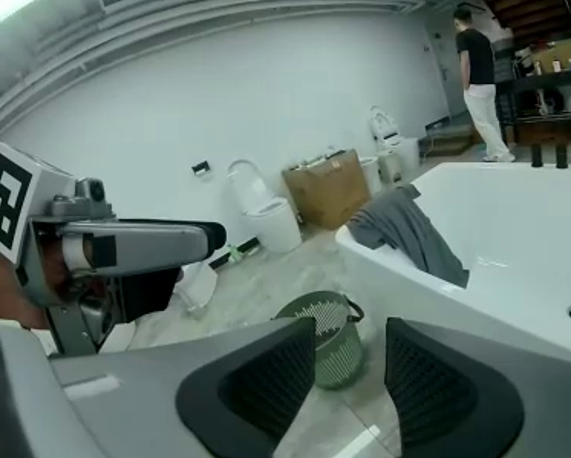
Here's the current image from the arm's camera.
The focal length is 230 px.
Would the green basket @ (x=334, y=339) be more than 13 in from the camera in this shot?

Yes

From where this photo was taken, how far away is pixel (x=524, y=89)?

About 1.315 m

